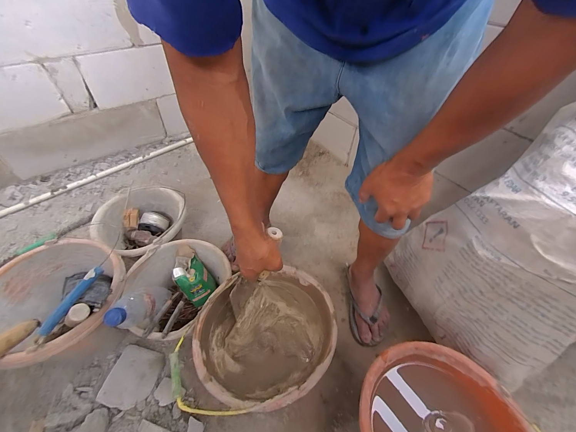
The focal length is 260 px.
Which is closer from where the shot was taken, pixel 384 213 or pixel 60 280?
pixel 384 213

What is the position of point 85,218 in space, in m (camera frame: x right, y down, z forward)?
(-0.749, 0.008, 0.957)

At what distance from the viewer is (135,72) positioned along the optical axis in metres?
1.071

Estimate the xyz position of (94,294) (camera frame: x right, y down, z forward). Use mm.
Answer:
(-383, 155, 513)

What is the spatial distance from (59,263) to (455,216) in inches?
37.09

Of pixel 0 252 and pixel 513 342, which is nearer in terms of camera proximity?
pixel 513 342

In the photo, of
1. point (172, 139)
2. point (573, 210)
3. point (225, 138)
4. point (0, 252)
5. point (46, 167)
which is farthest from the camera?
point (172, 139)

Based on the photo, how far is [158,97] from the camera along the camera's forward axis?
117.3 centimetres

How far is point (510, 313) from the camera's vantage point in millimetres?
460

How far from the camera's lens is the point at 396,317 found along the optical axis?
75.0 centimetres

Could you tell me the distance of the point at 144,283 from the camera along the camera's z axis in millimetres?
674

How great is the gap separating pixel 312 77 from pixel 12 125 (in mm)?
1156

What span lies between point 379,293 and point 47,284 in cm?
87.7

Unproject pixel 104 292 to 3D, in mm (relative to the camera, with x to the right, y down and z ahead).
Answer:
(-368, 153, 519)

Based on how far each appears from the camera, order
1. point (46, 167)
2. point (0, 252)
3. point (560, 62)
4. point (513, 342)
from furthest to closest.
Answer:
point (46, 167) → point (0, 252) → point (513, 342) → point (560, 62)

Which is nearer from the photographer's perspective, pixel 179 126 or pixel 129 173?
pixel 129 173

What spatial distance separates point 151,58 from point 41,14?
1.092 ft

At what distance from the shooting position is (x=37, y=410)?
57.5cm

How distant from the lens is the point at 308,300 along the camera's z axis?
2.044 feet

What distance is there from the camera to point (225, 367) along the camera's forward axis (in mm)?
530

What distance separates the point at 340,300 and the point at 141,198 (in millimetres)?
718

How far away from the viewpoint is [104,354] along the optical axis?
2.112 feet

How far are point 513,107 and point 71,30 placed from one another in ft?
4.132
